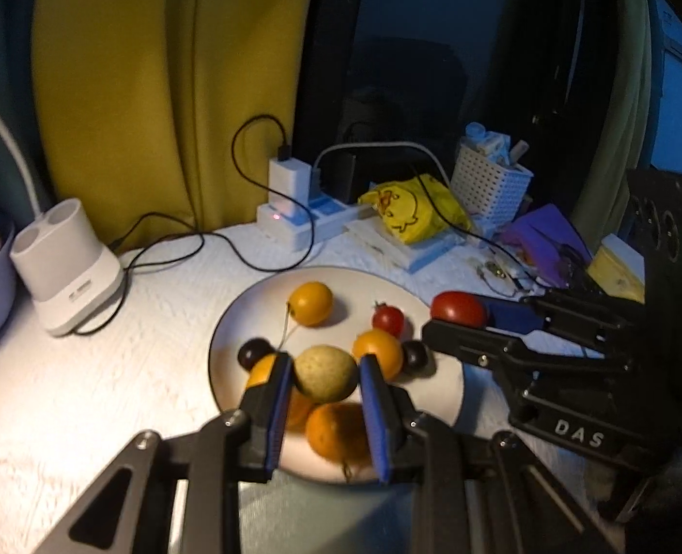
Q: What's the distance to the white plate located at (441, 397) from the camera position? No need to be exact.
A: 186 mm
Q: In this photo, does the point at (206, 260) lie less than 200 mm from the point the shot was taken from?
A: no
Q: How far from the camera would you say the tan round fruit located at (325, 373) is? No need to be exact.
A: 107 mm
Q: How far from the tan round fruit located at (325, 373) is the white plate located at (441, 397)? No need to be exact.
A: 120 mm
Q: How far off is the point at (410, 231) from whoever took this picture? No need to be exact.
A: 312 mm
